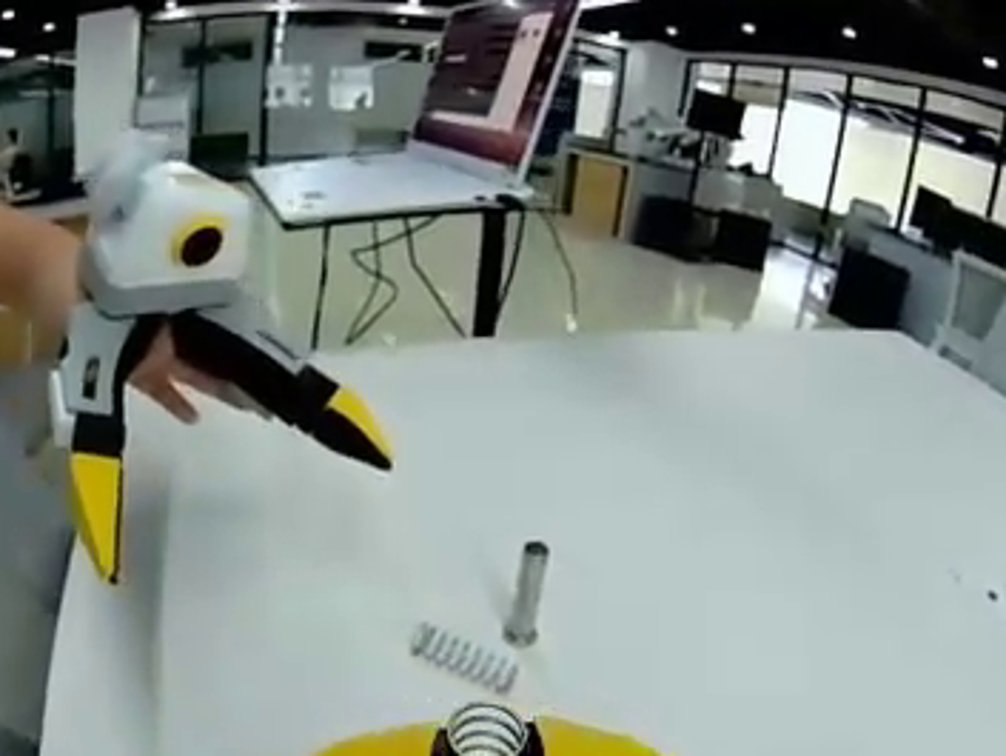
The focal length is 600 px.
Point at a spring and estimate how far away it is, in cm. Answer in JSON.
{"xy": [437, 646], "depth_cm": 28.1}
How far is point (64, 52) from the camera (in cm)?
356.8
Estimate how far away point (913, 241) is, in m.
3.391
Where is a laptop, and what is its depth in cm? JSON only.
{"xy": [503, 58], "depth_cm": 59.4}
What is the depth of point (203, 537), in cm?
33.5
